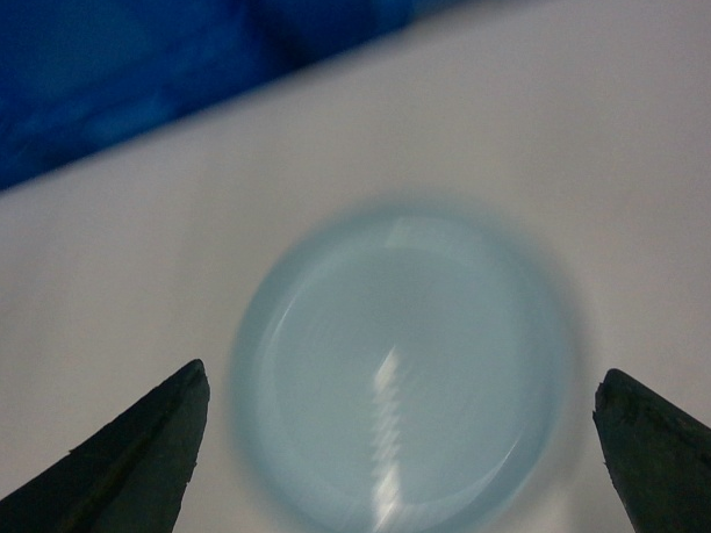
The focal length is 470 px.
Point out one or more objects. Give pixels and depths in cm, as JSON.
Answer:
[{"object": "blurred blue tray", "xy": [131, 60], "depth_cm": 42.2}]

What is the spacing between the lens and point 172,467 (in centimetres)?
8.4

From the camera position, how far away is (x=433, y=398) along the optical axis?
22.7cm

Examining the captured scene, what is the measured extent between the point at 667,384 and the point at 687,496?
5.32 inches

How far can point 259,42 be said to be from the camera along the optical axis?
0.406 meters

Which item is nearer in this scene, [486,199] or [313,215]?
[486,199]

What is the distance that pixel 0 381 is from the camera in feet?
1.373

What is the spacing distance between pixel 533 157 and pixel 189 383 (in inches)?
8.88

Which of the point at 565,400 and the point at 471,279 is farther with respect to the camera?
the point at 471,279

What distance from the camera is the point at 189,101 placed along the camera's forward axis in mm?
449

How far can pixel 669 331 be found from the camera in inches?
7.65

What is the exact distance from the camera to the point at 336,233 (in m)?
0.292

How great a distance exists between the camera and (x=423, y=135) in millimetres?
296

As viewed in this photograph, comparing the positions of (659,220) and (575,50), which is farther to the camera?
(575,50)

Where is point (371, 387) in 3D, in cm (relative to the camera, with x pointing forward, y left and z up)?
(24.4, -0.8, -6.4)

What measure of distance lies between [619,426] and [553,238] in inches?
6.09

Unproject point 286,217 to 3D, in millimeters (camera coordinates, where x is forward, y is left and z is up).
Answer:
(322, 47, 33)

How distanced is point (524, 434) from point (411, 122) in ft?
0.659
